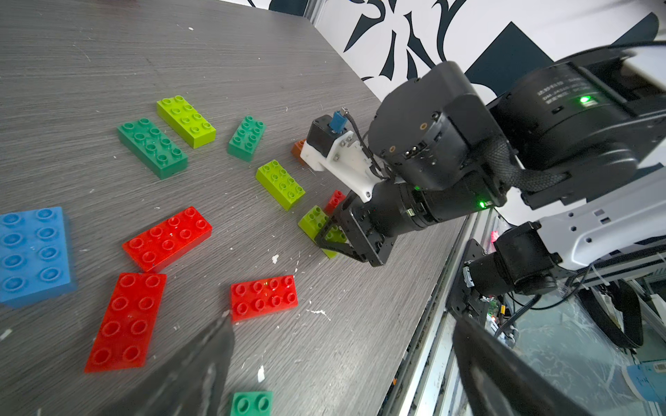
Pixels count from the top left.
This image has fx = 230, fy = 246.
Question: The lime brick seen at (177, 111) width, in cm? Reply in plain English.
Answer: About 3.6 cm across.

Question: From this vantage point, how far off is the lime brick seen at (177, 111), in cm? Reply in plain English.
Answer: About 29.6 cm from the camera.

